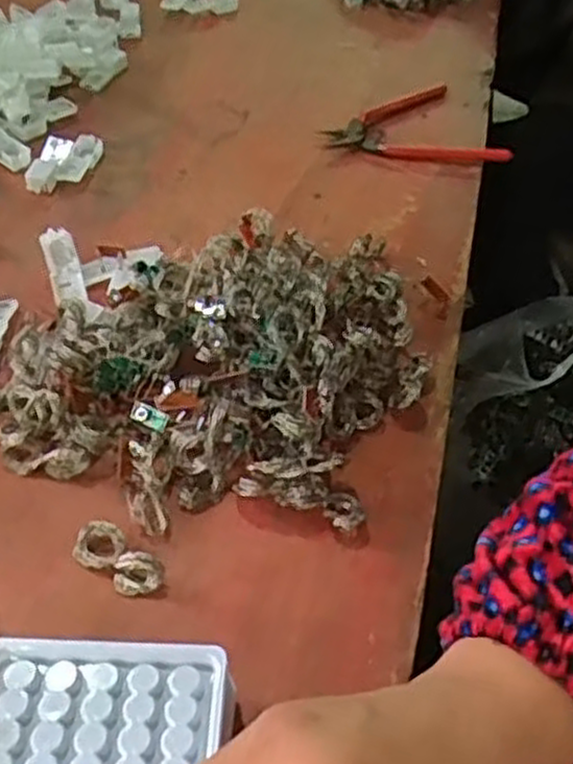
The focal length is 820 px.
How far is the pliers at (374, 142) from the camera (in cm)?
67.2
